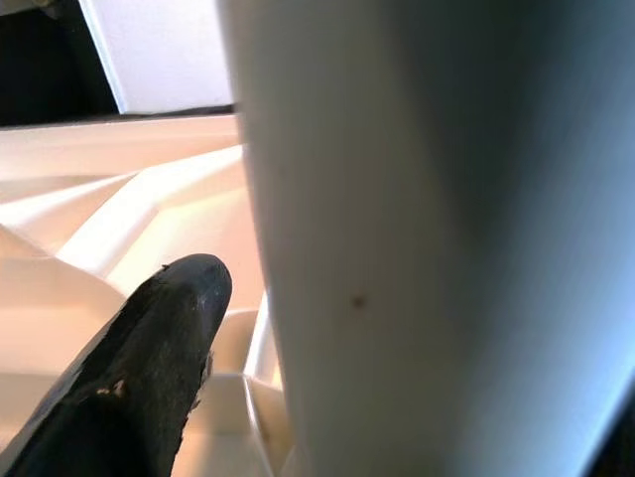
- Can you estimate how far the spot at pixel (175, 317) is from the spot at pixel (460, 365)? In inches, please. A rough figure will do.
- Around 2 in
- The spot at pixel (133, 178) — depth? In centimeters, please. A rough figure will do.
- Around 23 cm
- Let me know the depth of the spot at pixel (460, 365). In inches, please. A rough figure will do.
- Around 3 in
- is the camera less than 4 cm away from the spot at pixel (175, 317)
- Nope
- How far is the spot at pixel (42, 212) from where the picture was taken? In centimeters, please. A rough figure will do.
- Around 20 cm
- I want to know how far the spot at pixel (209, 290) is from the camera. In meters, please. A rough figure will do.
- Around 0.09 m
